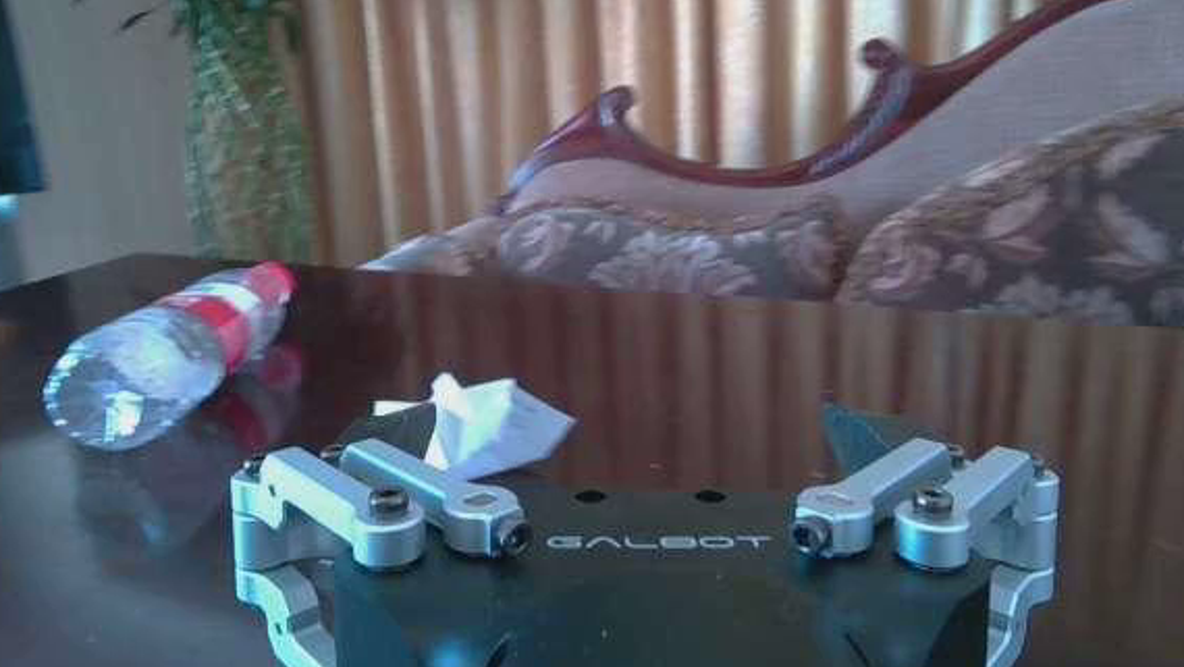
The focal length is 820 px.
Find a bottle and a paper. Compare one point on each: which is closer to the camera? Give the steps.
Bottle: at (136, 372), depth ≈ 39.6 cm
Paper: at (491, 429), depth ≈ 33.5 cm
Comparison: 33.5 < 39.6
Closer: paper
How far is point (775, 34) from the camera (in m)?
2.20
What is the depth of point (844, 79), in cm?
217.2
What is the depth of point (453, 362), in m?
0.50
